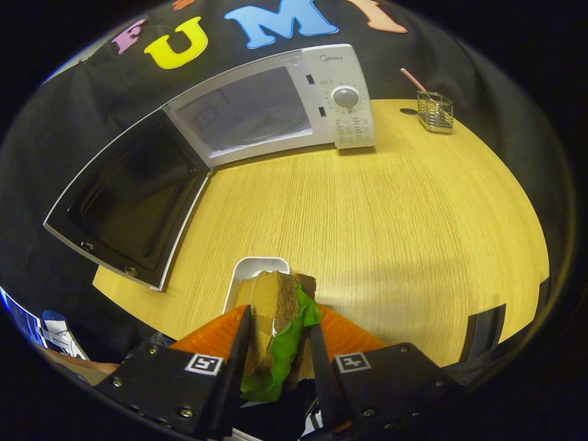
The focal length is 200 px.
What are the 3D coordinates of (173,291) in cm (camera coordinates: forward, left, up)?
(27.4, 20.1, -13.6)

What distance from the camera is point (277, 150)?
39.0 cm

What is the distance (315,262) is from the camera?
244 mm

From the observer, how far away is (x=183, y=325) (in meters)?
0.23

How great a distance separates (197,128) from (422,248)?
0.48m

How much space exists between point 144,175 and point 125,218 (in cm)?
9.6

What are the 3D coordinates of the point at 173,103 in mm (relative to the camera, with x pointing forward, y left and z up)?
(270, 224, 264)

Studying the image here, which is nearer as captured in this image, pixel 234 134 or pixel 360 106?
pixel 360 106

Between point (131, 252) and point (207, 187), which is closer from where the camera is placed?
point (131, 252)

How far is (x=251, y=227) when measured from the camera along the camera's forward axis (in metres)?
0.31

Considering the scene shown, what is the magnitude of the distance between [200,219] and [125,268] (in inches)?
7.45

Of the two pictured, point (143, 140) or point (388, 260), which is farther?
point (143, 140)

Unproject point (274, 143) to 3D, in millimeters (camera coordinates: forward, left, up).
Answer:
(380, 37, 181)

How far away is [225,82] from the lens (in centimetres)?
24.6

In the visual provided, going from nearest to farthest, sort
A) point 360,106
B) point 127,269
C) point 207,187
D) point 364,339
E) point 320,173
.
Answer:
point 364,339 → point 127,269 → point 360,106 → point 320,173 → point 207,187

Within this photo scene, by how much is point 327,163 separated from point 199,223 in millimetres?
279

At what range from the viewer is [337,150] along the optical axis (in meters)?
0.37

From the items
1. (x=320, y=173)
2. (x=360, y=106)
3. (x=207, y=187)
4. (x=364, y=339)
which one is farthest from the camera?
(x=207, y=187)

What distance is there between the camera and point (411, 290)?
0.18 metres

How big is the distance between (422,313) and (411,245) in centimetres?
9.5

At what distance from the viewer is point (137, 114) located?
62.6 centimetres

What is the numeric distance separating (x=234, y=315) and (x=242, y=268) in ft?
0.35

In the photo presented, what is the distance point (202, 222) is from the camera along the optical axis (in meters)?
0.36
